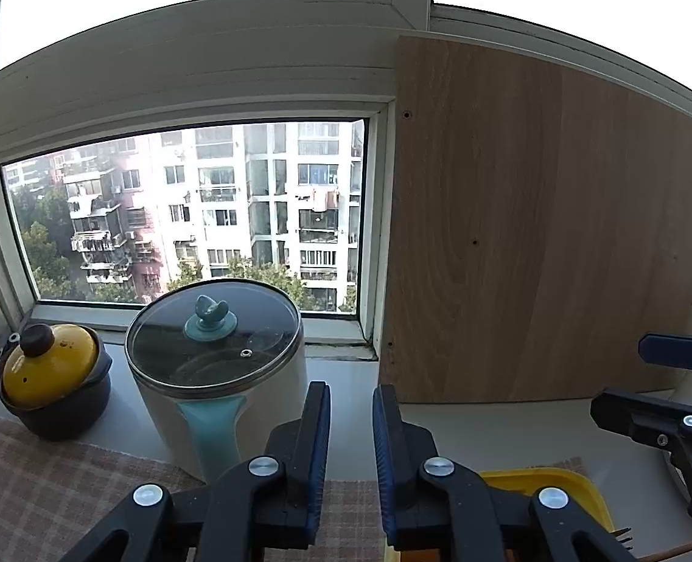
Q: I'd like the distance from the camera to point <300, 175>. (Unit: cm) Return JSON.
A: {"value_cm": 46.6}
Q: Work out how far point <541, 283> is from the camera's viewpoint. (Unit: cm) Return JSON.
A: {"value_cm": 38.2}
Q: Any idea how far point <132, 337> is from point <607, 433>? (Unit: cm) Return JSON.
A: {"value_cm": 56.6}
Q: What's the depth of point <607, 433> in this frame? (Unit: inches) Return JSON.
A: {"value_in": 14.8}
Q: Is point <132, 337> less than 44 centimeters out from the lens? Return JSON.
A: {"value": true}
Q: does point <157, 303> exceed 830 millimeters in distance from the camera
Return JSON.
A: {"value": false}
